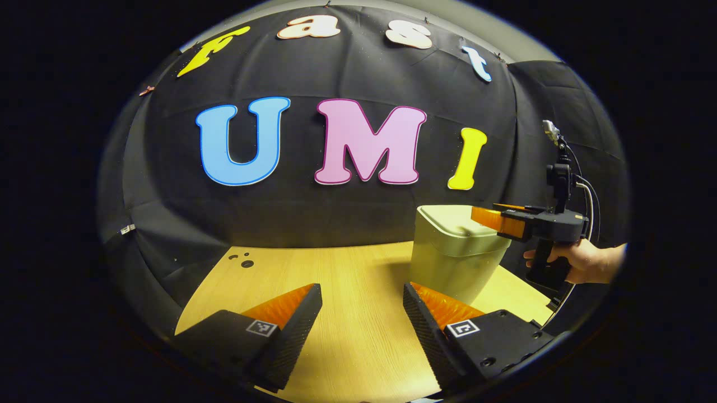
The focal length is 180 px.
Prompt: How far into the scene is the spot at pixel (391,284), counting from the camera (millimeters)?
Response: I'd estimate 509 mm.

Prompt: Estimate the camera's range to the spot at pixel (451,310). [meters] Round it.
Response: Its depth is about 0.09 m.

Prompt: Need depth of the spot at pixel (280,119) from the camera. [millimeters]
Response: The camera is 411 mm from the spot at pixel (280,119).

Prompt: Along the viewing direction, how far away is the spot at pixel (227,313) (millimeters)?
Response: It's 65 mm away.

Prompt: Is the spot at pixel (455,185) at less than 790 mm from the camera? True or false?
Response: True

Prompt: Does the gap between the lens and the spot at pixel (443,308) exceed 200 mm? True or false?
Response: False

